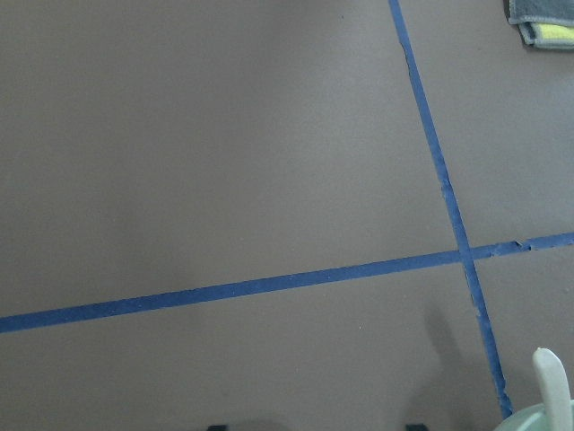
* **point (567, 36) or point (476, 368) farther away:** point (567, 36)
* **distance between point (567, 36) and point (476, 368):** 32.5 cm
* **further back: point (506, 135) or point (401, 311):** point (506, 135)
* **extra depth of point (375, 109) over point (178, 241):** 5.4 cm
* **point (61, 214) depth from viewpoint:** 28.9 cm
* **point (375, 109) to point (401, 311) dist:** 16.6 cm
